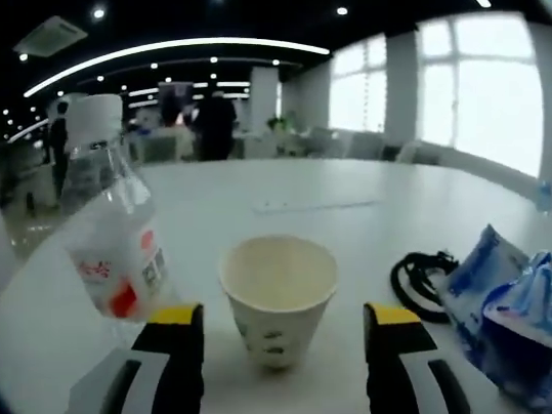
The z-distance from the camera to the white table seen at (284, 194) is 0.501 metres.
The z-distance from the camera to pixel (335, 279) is 0.113 metres.
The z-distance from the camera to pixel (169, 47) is 3.292 metres.
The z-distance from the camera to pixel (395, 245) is 0.291 metres.
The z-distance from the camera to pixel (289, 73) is 5.268 metres.
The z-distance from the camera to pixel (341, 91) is 3.814 metres.
